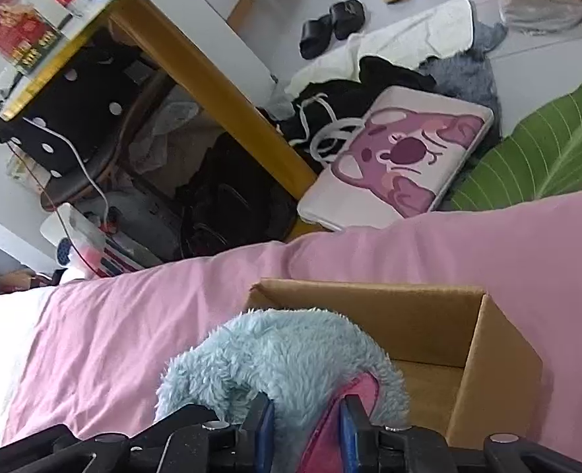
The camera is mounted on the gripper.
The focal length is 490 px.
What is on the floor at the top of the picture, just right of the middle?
A pair of dark shoes or slippers
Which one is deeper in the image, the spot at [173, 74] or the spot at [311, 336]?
The spot at [173, 74].
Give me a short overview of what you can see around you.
My dark gripper is at the bottom of the view, in front of a fluffy pale blue plush with a pink patch, which is by an open cardboard box on a pink sheet. Beyond the sheet there is a yellow post, a light-coloured cushion-like item with a pink bear face, and some dark cloth on the floor. A green leaf-patterned item is at the right, and a cluttered area with a dark chair is at the left.
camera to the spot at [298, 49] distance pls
71.4 in.
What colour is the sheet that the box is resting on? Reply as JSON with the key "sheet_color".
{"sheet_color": "pink"}
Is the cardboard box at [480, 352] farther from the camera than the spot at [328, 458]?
Yep.
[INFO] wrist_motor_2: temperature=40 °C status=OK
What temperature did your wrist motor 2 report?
Wrist motor 2 reported a temperature of 40 °C.
